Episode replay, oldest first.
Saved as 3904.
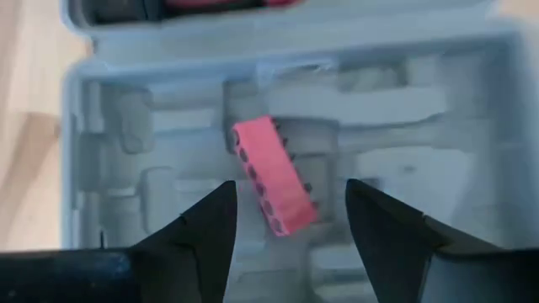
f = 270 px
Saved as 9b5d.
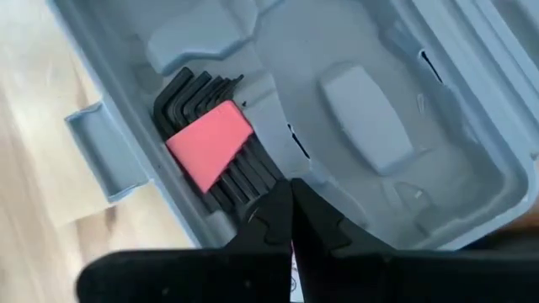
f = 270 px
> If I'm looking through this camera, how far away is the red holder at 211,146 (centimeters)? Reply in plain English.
Maybe 11.7 cm.
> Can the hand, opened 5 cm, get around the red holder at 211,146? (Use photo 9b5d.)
Yes
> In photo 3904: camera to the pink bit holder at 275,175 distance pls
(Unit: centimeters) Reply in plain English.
Somewhere near 11.0 cm.
